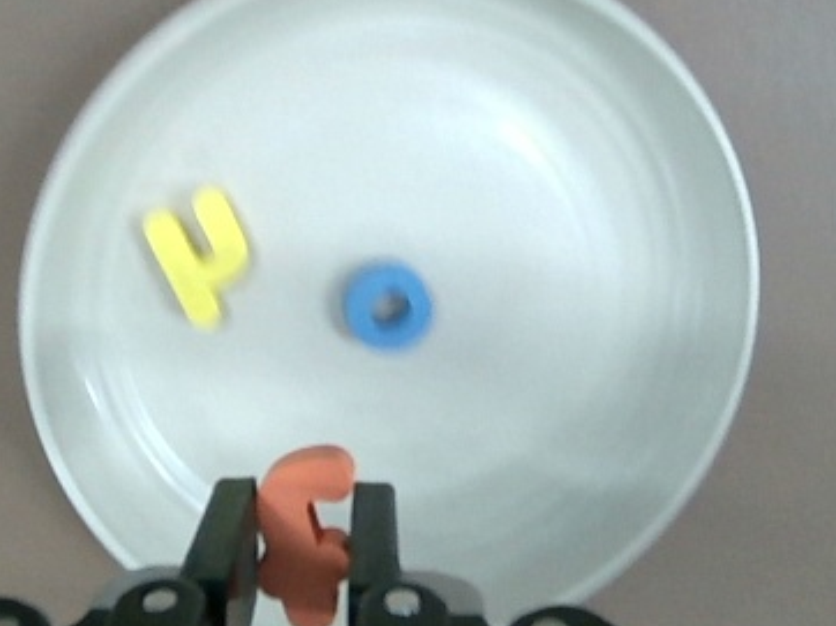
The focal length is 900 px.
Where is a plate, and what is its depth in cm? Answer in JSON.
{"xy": [472, 266], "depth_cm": 25.5}
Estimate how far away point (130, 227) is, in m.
0.23
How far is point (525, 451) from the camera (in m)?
0.27
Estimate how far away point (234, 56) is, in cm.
22.7
